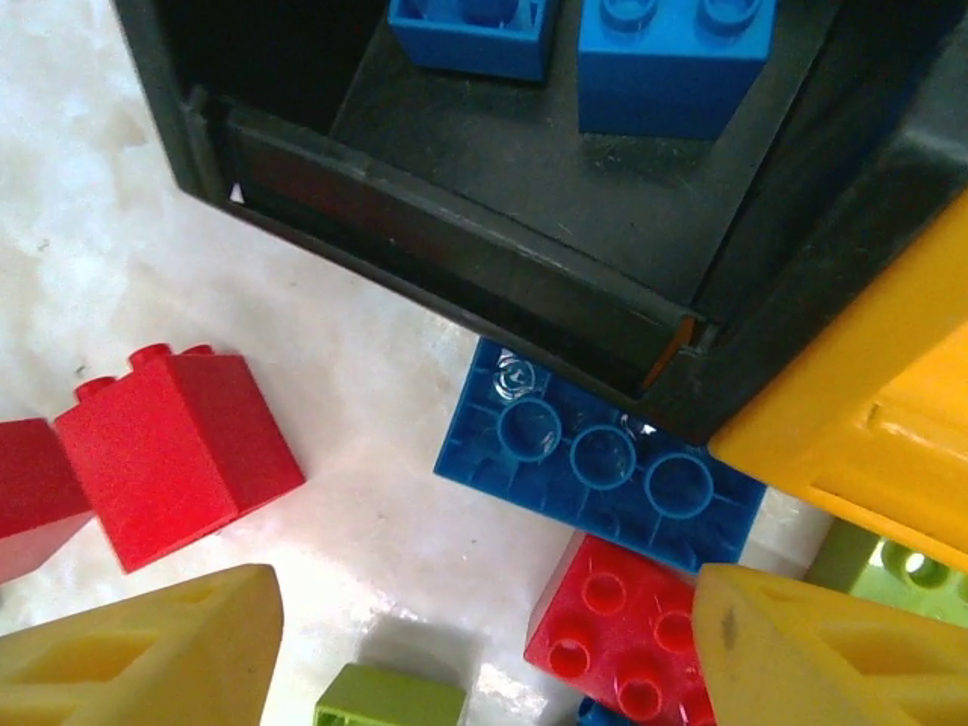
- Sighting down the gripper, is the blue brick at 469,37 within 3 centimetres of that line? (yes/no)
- No
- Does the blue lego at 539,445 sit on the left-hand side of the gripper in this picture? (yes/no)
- No
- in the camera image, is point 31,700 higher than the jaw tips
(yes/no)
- No.
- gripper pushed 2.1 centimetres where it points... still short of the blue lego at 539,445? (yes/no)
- Yes
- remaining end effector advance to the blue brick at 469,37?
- 7.5 centimetres in the pointing direction.
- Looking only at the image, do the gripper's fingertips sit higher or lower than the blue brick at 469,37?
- The gripper's fingertips are lower in the image.
